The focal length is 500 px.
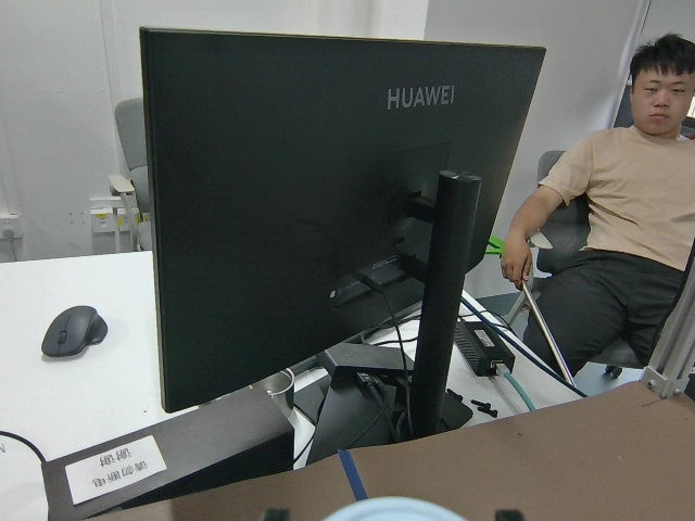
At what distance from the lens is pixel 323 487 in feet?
1.389

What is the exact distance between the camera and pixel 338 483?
16.83 inches

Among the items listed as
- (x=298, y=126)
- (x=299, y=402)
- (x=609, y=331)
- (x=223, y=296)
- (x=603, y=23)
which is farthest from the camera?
(x=603, y=23)

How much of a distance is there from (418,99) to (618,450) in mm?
390

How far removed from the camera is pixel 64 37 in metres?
1.824

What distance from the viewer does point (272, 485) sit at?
0.421 meters

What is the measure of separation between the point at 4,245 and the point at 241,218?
2117mm

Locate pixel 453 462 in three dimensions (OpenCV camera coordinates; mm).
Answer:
(95, 186, 458)

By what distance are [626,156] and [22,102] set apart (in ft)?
6.955

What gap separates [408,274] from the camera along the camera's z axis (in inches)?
23.31

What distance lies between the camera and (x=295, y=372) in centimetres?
69.4

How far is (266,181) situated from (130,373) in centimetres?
43.0

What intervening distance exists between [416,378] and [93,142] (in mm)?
1913

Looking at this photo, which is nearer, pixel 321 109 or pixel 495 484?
pixel 321 109

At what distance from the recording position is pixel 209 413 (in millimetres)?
541

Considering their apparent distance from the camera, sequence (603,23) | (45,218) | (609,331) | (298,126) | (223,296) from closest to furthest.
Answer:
(298,126), (223,296), (609,331), (603,23), (45,218)

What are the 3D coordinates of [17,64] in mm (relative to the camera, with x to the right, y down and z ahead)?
(-1197, -703, 1806)

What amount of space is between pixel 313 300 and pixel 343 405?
6.71 inches

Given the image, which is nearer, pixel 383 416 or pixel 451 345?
pixel 451 345

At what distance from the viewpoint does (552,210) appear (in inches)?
62.73

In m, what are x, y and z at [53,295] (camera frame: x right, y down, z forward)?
(-0.496, 0.062, 0.842)

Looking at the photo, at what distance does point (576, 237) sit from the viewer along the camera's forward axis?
1.659m

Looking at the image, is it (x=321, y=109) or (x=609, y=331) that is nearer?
(x=321, y=109)
